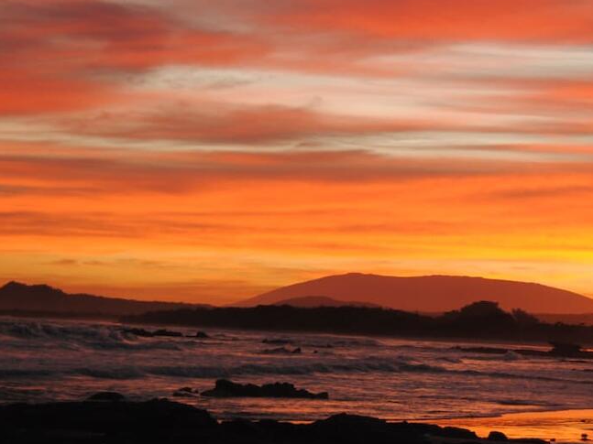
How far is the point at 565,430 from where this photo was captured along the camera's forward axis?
21482mm

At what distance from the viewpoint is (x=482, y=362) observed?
49345 millimetres

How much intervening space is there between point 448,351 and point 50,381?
3641cm

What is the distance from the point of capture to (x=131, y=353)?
45344mm

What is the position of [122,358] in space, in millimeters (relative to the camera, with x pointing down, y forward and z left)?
(5028, 42023, 6384)

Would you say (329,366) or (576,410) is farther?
(329,366)

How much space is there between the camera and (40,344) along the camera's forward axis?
4648 centimetres

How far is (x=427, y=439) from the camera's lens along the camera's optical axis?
17.4 m

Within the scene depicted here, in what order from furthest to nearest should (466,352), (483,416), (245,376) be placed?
(466,352), (245,376), (483,416)

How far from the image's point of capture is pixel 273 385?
29.2 meters

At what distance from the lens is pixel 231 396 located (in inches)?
1112

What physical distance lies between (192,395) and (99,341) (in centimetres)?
2378

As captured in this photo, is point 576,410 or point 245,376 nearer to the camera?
point 576,410

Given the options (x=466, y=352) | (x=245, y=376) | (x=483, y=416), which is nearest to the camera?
(x=483, y=416)

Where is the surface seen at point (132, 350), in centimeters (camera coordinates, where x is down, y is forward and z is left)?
(538, 4783, 685)

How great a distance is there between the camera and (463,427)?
21861mm

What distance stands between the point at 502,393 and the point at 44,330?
1104 inches

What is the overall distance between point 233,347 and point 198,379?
23.0m

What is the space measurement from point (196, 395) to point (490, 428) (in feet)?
29.4

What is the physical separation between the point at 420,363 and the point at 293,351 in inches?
356

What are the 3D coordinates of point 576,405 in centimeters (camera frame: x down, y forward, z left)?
(475, 2906, -723)

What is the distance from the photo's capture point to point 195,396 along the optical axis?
2778 cm
